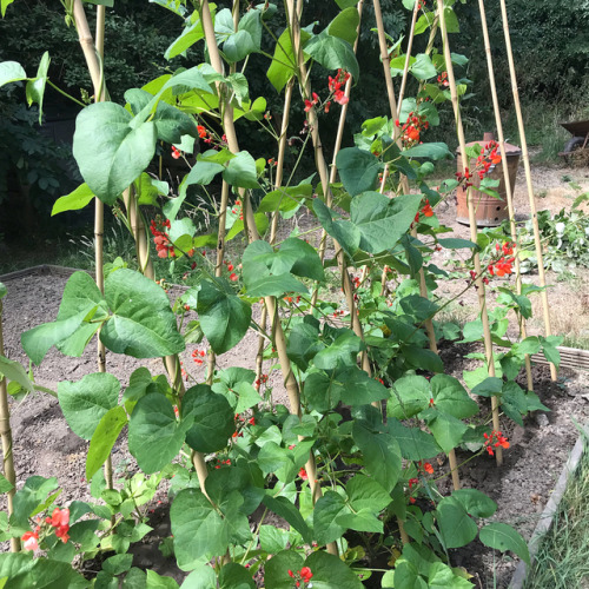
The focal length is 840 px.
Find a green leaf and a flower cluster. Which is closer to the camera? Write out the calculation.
Green leaf: at (111, 149), depth ≈ 101.3 cm
Flower cluster: at (50, 523), depth ≈ 122.1 cm
Compare the depths: 101.3 < 122.1
Closer: green leaf
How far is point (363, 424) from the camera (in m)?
1.395
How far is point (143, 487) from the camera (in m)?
1.757
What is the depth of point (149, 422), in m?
1.157
